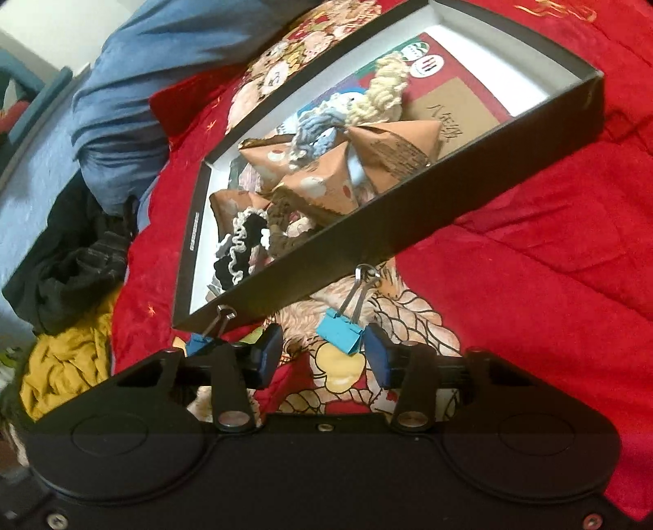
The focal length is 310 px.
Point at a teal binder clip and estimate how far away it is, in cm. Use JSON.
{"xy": [343, 332], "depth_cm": 16.3}
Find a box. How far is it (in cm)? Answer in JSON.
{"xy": [490, 41], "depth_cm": 16.2}
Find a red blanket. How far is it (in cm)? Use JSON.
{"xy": [543, 277], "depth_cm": 10.9}
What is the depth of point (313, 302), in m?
0.194
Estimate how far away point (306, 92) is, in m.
0.281
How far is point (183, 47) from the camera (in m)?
0.438
